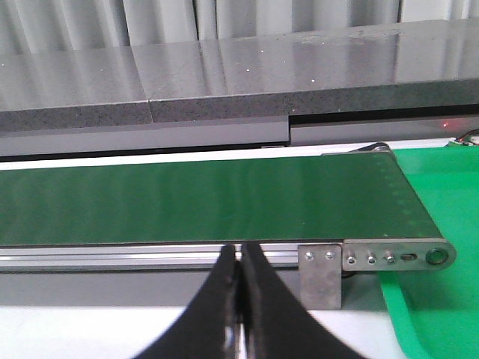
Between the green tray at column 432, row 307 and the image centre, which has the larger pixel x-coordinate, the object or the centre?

the object

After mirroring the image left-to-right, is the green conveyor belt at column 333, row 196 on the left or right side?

left

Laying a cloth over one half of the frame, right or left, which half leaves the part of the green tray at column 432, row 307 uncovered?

left

